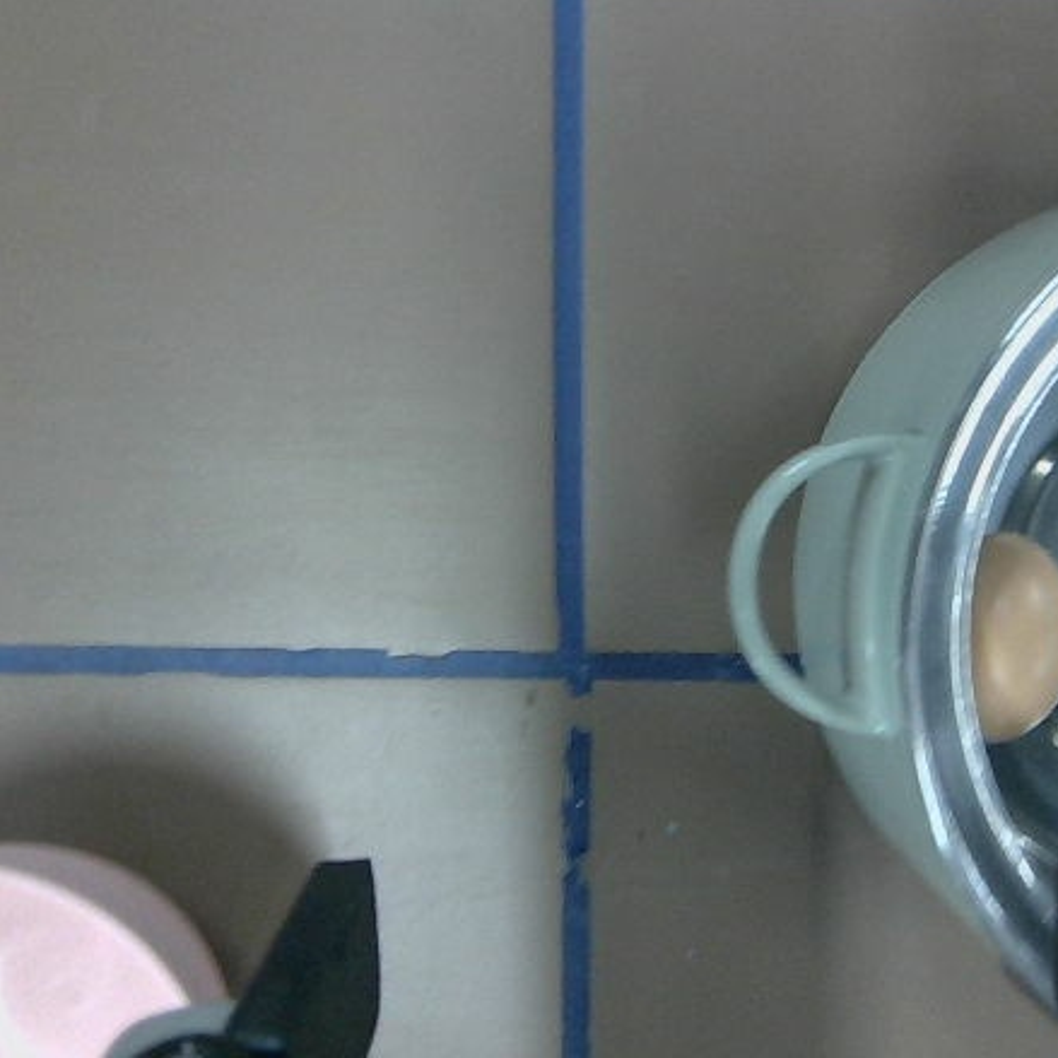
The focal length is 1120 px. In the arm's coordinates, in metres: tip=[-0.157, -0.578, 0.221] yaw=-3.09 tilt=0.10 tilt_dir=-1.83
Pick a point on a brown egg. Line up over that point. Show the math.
Brown egg: at (1025, 601)
Where the gripper would land: (644, 642)
Error right in the image ~ 0.101 m
Error up in the image ~ 0.021 m
Image right, in the arm's axes = (cos(yaw), sin(yaw)) = (cos(-3.09), sin(-3.09)) = (-0.999, -0.052)
Image up, in the arm's axes = (-sin(yaw), cos(yaw)) = (0.052, -0.999)
Move = error right * image right + error up * image up = 0.101 * (-0.999, -0.052) + 0.021 * (0.052, -0.999) = (-0.100, -0.026) m
Goal = tip + move = (-0.157, -0.578) + (-0.100, -0.026) = (-0.257, -0.604) m
Length of the move = sqrt((-0.100)**2 + (-0.026)**2) = 0.103 m
Lined up before the move (within 0.02 m)? 0.103 >= 0.02, so no
